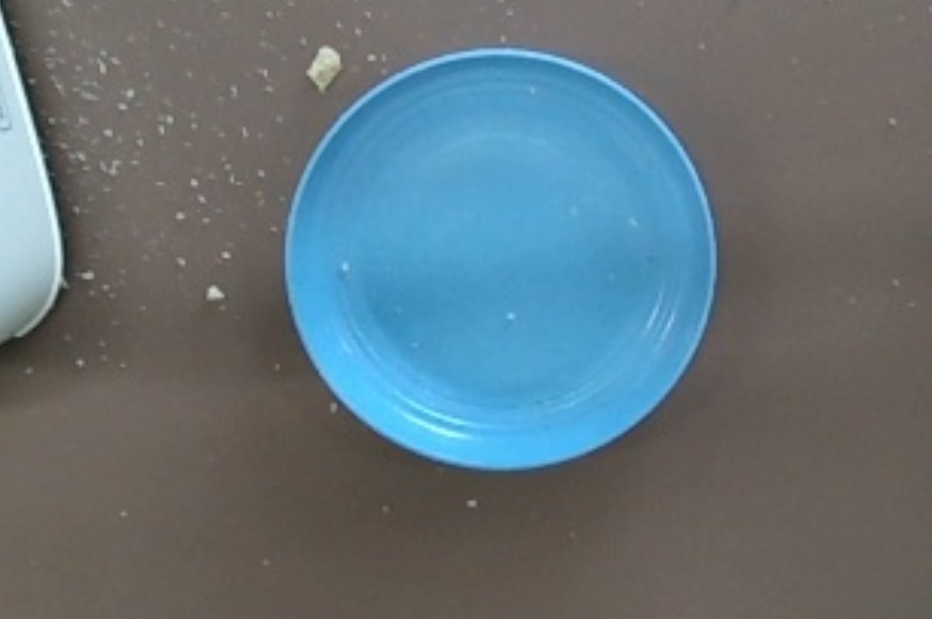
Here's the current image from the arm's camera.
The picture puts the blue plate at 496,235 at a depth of 55.6 cm.
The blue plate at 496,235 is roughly 19.6 cm across.
